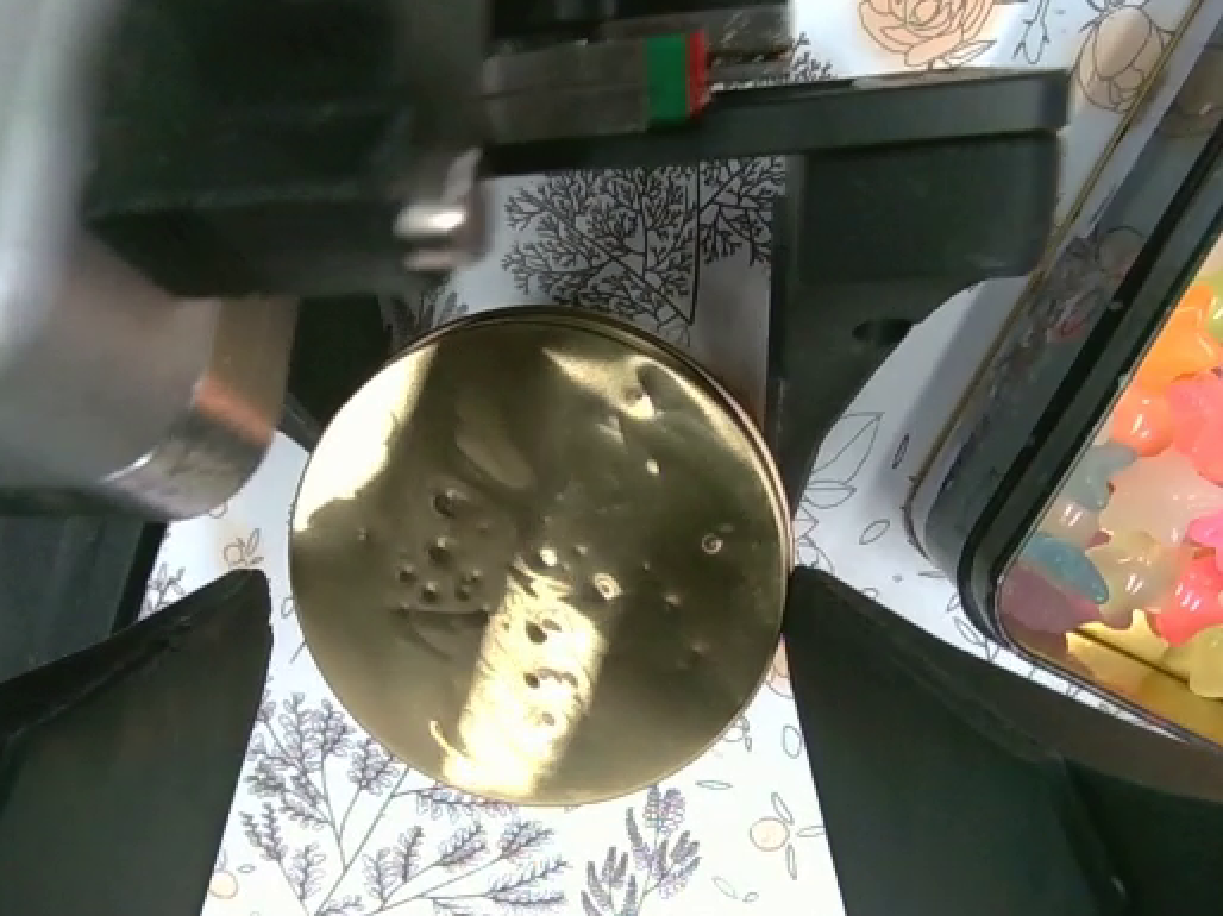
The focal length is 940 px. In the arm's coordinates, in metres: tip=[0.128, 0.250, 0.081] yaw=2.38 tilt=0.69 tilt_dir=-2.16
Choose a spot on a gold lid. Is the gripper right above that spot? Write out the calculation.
Gold lid: at (541, 538)
Spot straight below the gripper: (525, 591)
Gap right in the image ≈ 0.002 m
Gap up in the image ≈ 0.008 m
Image right, in the arm's axes = (cos(yaw), sin(yaw)) = (cos(2.38), sin(2.38)) = (-0.724, 0.690)
Image up, in the arm's axes = (-sin(yaw), cos(yaw)) = (-0.690, -0.724)
Move = gap right * image right + gap up * image up = 0.002 * (-0.724, 0.690) + 0.008 * (-0.690, -0.724) = (-0.007, -0.004) m
Goal = tip + move = (0.128, 0.250) + (-0.007, -0.004) = (0.121, 0.246) m
Length of the move = sqrt((-0.007)^2 + (-0.004)^2) = 0.008 m
Lined up (within 0.02 m)? 0.008 < 0.02, so yes
